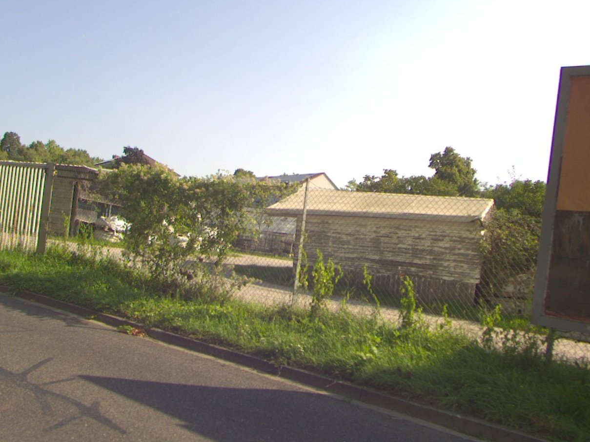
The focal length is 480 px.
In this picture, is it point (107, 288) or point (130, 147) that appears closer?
point (107, 288)

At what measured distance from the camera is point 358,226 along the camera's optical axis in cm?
1333

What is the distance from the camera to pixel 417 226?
41.6 ft

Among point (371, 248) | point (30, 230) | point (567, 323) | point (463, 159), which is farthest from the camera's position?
point (463, 159)

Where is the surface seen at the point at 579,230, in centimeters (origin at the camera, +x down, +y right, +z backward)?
(10, 303, -527)

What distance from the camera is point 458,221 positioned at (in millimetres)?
12131

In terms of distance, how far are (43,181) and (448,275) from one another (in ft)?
31.6

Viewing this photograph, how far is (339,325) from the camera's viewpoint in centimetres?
610

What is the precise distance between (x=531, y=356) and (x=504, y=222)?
8.90 m

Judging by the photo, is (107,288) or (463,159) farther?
(463,159)

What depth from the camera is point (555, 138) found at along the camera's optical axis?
545 centimetres

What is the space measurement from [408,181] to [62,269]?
5192cm

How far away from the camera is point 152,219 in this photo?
26.7 ft

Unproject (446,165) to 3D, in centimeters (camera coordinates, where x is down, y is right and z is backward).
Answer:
(-843, 2414, -7870)

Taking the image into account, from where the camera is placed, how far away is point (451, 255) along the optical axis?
40.2ft

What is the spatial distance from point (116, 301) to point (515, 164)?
15.9m

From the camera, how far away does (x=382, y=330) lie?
6142mm

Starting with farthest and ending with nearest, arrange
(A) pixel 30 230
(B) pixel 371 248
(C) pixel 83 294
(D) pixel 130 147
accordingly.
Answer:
1. (D) pixel 130 147
2. (B) pixel 371 248
3. (A) pixel 30 230
4. (C) pixel 83 294

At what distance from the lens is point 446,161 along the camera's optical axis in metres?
79.2

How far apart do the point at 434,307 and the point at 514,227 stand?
9.01 ft

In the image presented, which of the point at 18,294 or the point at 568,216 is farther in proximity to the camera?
the point at 18,294

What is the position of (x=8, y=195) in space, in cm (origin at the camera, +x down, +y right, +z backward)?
(-55, -635, -1040)

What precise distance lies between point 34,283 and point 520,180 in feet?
51.4
